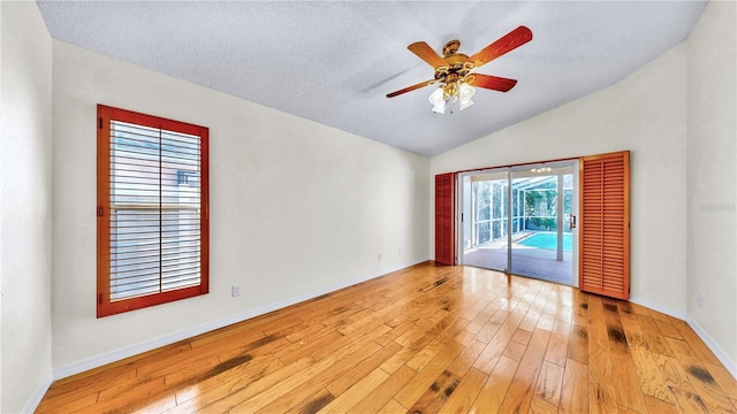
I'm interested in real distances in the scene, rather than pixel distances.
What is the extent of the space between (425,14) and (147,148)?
99.9 inches

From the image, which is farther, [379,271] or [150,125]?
[379,271]

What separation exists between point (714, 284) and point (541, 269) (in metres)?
2.50

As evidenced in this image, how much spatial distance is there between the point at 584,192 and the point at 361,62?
12.0 feet

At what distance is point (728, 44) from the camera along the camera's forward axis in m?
2.00

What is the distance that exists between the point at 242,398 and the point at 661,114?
16.9ft

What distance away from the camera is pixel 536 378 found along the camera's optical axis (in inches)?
71.4

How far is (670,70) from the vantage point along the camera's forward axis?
2855 mm

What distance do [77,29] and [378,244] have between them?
402cm

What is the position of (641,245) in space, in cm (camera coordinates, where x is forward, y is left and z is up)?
(315, -350, -49)

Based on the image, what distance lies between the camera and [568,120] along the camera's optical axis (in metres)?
3.75

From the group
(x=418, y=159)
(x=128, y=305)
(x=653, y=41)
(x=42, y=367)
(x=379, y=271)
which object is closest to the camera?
(x=42, y=367)

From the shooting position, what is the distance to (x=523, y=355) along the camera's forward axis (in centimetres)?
209

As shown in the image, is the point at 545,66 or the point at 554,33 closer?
the point at 554,33

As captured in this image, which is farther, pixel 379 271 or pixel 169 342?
pixel 379 271

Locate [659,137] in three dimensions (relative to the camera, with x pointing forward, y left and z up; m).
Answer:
(2.99, -3.53, 0.85)

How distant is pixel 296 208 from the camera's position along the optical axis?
3242 millimetres

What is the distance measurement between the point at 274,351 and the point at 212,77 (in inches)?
102

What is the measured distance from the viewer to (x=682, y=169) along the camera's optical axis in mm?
2818

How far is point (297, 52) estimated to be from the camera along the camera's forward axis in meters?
2.09

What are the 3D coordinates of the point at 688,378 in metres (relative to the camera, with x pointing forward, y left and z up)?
(1.80, -2.34, -1.26)

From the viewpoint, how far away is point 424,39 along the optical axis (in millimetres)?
2094

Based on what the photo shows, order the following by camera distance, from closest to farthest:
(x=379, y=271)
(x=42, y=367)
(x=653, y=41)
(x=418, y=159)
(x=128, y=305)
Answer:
(x=42, y=367) < (x=128, y=305) < (x=653, y=41) < (x=379, y=271) < (x=418, y=159)
